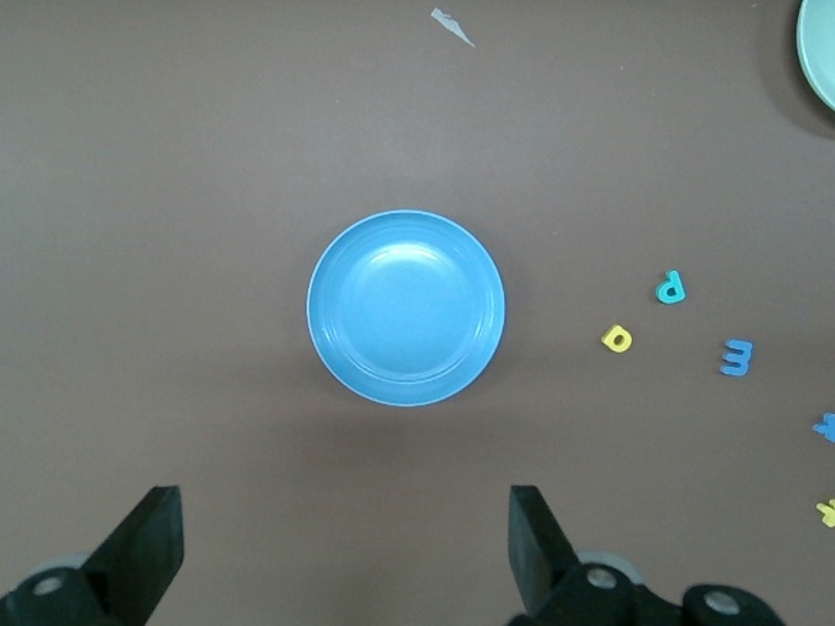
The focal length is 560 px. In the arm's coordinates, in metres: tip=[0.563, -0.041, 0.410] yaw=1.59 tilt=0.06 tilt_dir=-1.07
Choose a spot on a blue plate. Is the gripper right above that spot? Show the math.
Blue plate: at (404, 290)
Going straight down, the gripper lands at: (394, 302)
Gap right in the picture ≈ 0.010 m
Gap up in the picture ≈ 0.013 m
Picture right, in the arm's axes = (cos(yaw), sin(yaw)) = (cos(1.59), sin(1.59)) = (-0.019, 1.000)
Picture up, in the arm's axes = (-sin(yaw), cos(yaw)) = (-1.000, -0.019)
Move = gap right * picture right + gap up * picture up = 0.010 * (-0.019, 1.000) + 0.013 * (-1.000, -0.019) = (-0.013, 0.010) m
Target = tip + move = (0.563, -0.041) + (-0.013, 0.010) = (0.550, -0.031) m
Length of the move = sqrt((-0.013)^2 + 0.010^2) = 0.016 m
Lined up (within 0.02 m)? 0.016 < 0.02, so yes
